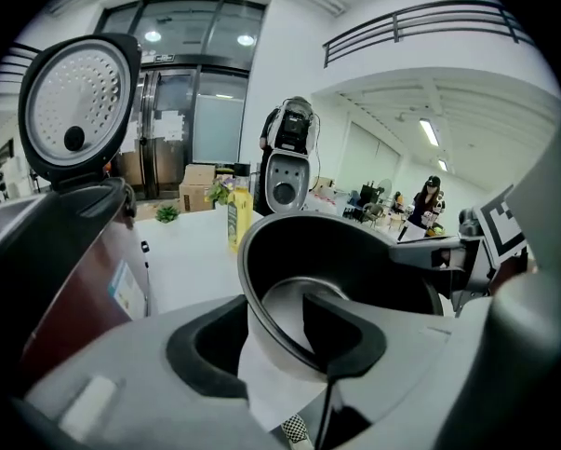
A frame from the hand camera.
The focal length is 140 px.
Q1. State how much farther from the camera the surface at (356,209) is than the surface at (330,156).
A1. 1.8ft

Q2. Give me the depth of the surface at (198,251).
A2. 1.0ft

Q3. For my depth test, please say which of the surface at (229,159) and the surface at (223,184) is the farther object.
A3. the surface at (229,159)

Q4. How much distance separates the camera from the surface at (153,211)?
A4. 5.8ft

Q5. Tell me how far into the scene the surface at (399,227) sits, measured from the camera.
A5. 4.3ft

